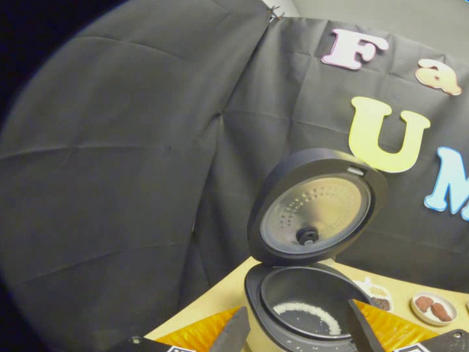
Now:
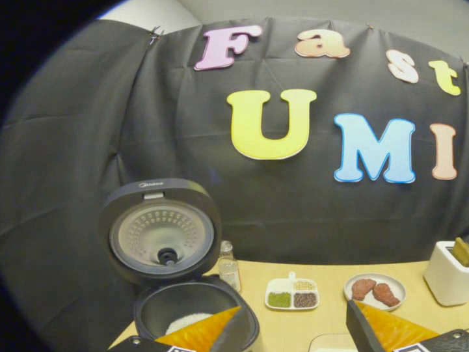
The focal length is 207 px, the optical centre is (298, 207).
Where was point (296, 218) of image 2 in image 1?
[382, 229]
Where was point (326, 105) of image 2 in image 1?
[433, 135]
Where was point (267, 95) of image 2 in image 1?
[389, 110]
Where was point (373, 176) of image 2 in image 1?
[453, 210]
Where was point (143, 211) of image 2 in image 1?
[328, 183]
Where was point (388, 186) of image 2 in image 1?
[461, 222]
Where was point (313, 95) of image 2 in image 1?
[428, 124]
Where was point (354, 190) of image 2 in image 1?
[434, 218]
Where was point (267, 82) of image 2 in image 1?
[388, 97]
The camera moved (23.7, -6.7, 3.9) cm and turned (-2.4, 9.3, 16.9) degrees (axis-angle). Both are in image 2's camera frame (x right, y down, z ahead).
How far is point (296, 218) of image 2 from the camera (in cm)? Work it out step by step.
In image 1: (382, 229)
Lens distortion: too large to triangulate
Estimated depth ≈ 85.1 cm
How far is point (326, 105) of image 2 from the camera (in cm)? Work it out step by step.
In image 1: (433, 135)
Lens distortion: too large to triangulate
Estimated depth ≈ 74.8 cm
